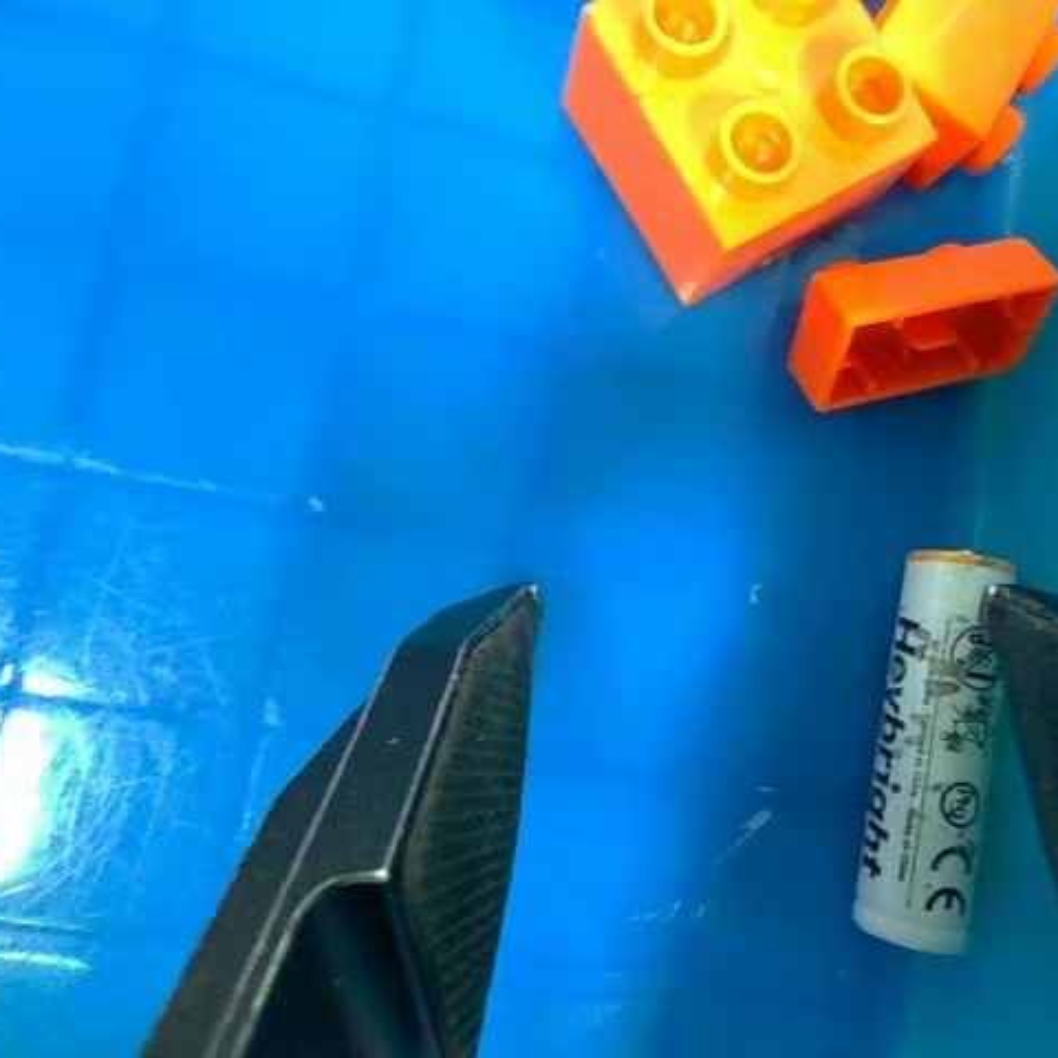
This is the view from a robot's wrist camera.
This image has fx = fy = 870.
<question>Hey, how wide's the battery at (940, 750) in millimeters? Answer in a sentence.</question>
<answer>It measures about 14 millimeters.</answer>
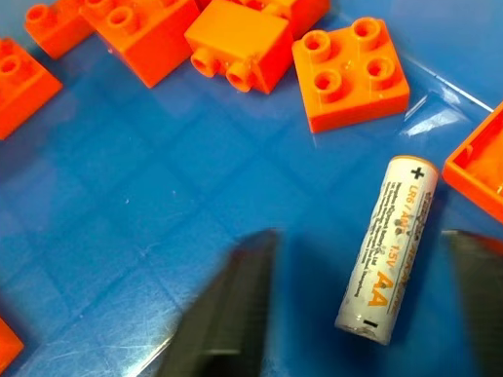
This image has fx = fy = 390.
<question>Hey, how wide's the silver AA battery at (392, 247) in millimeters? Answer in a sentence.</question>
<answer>It measures about 14 millimeters.</answer>
